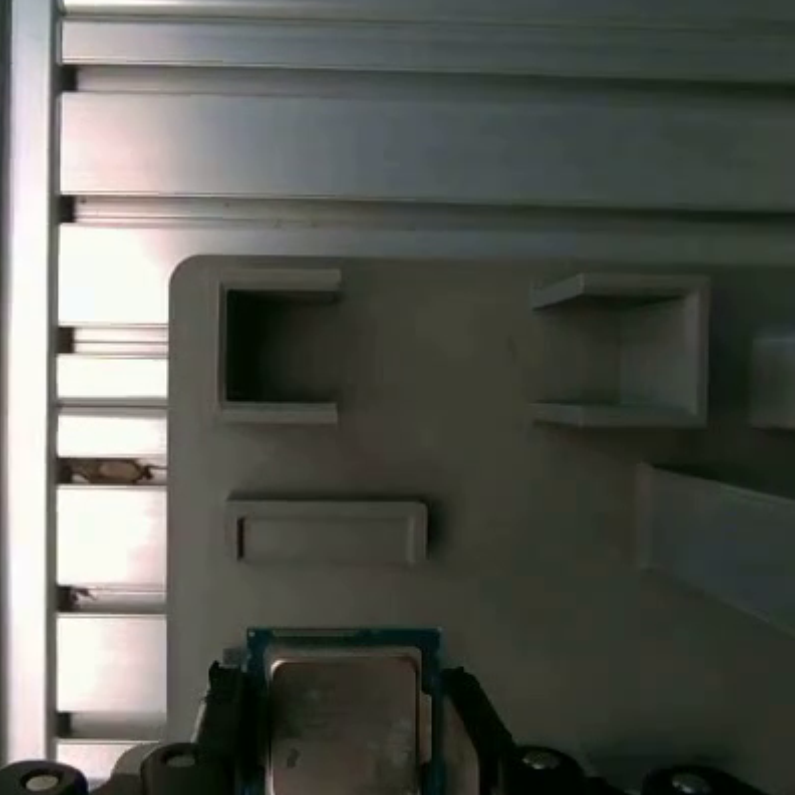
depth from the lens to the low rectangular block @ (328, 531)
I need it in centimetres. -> 22.7
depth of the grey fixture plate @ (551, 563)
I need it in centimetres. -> 23.8
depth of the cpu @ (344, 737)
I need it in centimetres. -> 14.9
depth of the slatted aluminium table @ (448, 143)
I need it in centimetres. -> 24.1
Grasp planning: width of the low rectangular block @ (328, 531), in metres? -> 0.018
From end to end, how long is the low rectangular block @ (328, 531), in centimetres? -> 5.6
